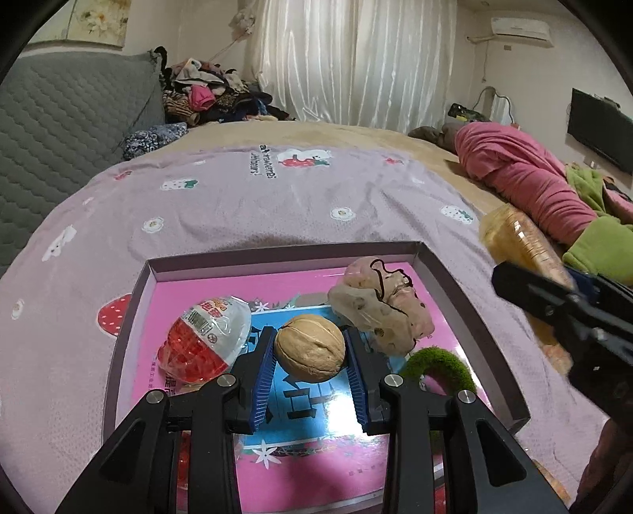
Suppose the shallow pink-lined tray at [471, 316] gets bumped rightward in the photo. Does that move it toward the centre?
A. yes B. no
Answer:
B
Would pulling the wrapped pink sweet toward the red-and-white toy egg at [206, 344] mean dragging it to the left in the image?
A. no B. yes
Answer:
B
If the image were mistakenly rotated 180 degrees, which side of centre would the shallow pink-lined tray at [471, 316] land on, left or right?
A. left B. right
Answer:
A
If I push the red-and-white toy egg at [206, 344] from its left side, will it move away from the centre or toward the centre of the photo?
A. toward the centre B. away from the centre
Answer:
A
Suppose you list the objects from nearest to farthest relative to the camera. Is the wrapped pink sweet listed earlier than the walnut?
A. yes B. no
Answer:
B
